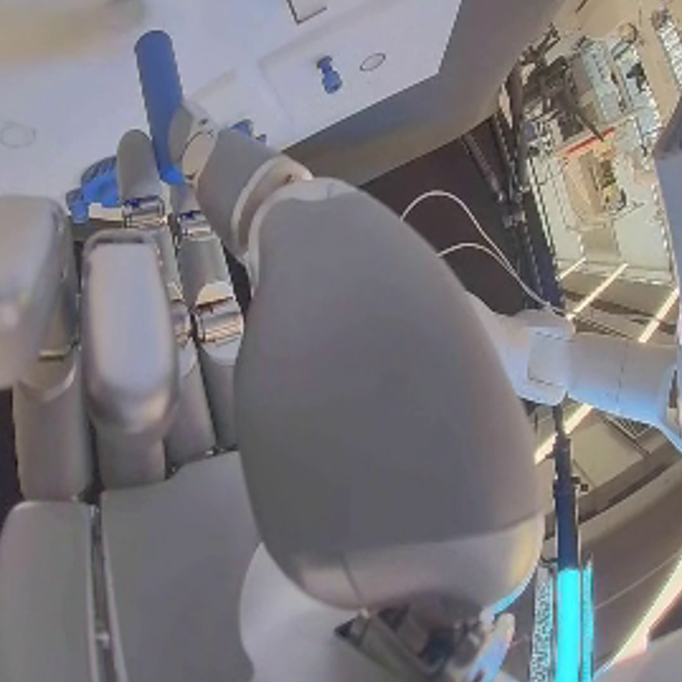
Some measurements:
depth offset point [470, 181] relative to point [455, 1]: 0.556m
point [64, 199] distance to camera: 0.218m
point [523, 178] compared to point [130, 74], nearer: point [130, 74]
camera-to-point [518, 130] distance: 0.676m
measured depth of point [503, 249]: 0.775m
point [64, 199] to point [503, 249] dist: 0.844m
